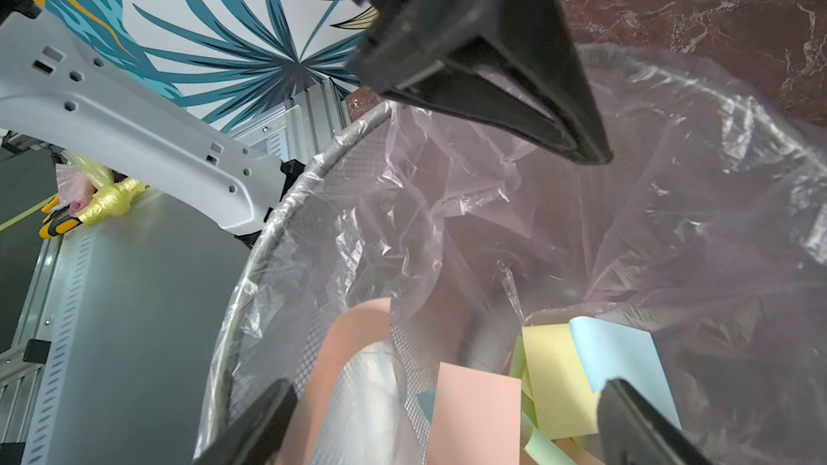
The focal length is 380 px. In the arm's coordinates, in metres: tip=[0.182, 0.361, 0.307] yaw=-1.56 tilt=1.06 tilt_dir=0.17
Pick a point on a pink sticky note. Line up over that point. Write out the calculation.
Pink sticky note: at (476, 434)
Where the gripper would land: (524, 425)
Gap right in the image ≈ -0.026 m
Gap up in the image ≈ -0.004 m
Image right, in the arm's axes = (cos(yaw), sin(yaw)) = (cos(-1.56), sin(-1.56)) = (0.011, -1.000)
Image up, in the arm's axes = (-sin(yaw), cos(yaw)) = (1.000, 0.011)
Move = gap right × image right + gap up × image up = -0.026 × (0.011, -1.000) + (-0.004) × (1.000, 0.011) = (-0.004, 0.026) m
Target = tip + move = (0.182, 0.361) + (-0.004, 0.026) = (0.178, 0.387) m
Distance to move = √((-0.004)² + 0.026²) = 0.026 m
Lined up before moving (within 0.02 m)? 0.026 ≥ 0.02, so no
